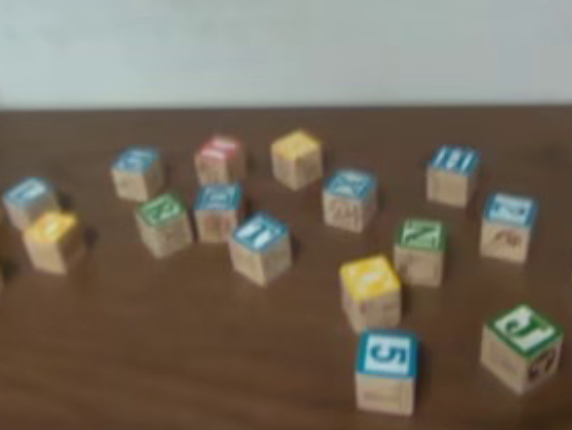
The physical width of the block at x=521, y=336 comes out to 1.7 inches.
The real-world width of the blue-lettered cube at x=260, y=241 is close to 1.8 inches.
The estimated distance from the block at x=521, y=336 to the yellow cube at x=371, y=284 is 3.4 inches.
